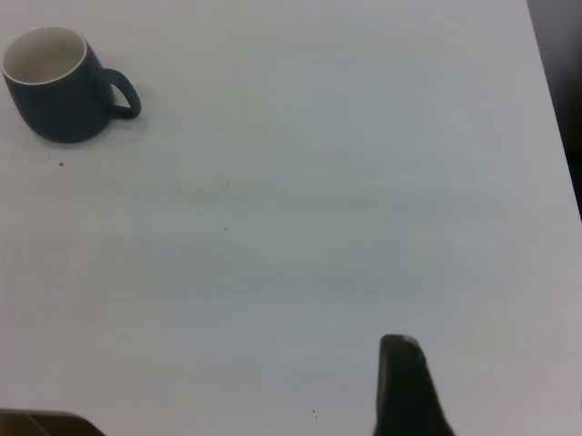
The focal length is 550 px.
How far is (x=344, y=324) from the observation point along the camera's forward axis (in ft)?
1.585

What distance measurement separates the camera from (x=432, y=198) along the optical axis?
21.57 inches

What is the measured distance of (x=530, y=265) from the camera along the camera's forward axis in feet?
1.671

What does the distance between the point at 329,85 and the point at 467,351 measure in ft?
1.064

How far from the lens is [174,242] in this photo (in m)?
0.528

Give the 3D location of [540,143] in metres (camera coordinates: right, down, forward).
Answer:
(0.264, -0.083, 0.580)

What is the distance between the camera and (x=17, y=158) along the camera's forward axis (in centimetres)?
58.0

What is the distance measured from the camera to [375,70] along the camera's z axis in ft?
2.089

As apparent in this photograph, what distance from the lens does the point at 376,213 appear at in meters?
0.540

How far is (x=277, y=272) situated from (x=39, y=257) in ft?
0.732

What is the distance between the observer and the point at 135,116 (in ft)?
1.954

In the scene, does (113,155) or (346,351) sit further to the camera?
(113,155)

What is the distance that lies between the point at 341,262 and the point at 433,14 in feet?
1.180

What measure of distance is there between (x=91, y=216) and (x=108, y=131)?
0.107 m

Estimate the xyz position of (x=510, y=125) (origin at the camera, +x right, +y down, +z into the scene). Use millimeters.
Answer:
(238, -103, 593)

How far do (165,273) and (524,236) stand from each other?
1.107ft

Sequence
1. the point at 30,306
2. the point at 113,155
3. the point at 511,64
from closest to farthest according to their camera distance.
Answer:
1. the point at 30,306
2. the point at 113,155
3. the point at 511,64

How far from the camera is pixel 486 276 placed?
0.504m

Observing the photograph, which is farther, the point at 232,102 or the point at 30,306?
the point at 232,102

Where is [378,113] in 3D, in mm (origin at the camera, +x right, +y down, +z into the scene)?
(101, -120, 604)

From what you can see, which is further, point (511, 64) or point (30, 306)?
point (511, 64)

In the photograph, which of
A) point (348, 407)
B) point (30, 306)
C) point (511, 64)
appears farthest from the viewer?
point (511, 64)

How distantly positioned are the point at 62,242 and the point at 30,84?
14.9 cm
